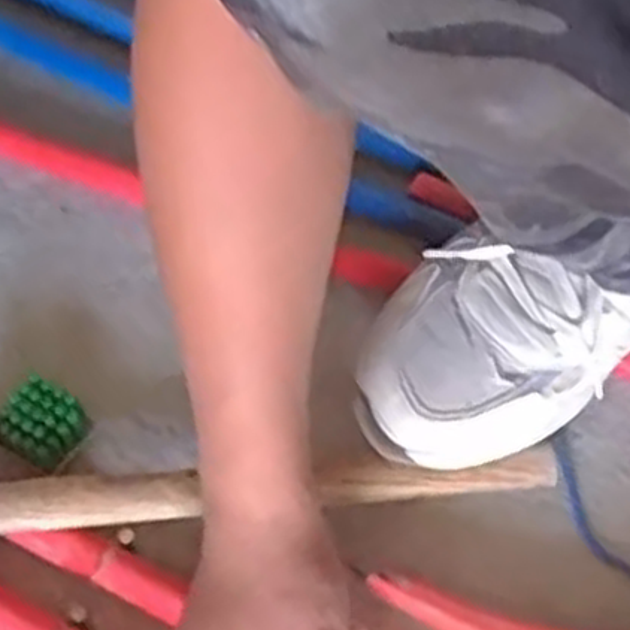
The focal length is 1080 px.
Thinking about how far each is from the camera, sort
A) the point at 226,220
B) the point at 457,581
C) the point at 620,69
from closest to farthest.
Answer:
1. the point at 620,69
2. the point at 226,220
3. the point at 457,581

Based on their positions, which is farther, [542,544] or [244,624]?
[542,544]

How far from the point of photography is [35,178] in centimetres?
67.8

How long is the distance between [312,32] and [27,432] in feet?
1.332

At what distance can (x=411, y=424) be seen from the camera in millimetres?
529

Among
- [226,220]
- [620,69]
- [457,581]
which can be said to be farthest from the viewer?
[457,581]

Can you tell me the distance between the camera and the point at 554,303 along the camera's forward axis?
52.2 centimetres

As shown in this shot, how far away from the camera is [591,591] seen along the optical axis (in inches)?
20.68

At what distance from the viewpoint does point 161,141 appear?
422 millimetres

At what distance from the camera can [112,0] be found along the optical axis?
0.797m

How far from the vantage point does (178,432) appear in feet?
1.947

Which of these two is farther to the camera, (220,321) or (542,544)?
(542,544)

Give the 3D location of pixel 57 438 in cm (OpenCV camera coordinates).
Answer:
(-13.1, 6.3, 56.7)

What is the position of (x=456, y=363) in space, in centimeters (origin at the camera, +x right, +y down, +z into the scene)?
(7.0, 2.4, 53.0)

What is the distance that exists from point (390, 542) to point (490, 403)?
0.284 ft

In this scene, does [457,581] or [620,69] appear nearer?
[620,69]

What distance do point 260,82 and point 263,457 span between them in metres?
0.149

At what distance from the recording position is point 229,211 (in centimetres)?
41.7

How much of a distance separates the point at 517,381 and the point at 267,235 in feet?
0.546

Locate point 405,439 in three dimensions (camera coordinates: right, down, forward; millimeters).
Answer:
(45, 62, 536)

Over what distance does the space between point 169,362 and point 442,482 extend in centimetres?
17.2

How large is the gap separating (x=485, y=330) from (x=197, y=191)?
0.182m

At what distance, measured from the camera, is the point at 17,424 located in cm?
56.5
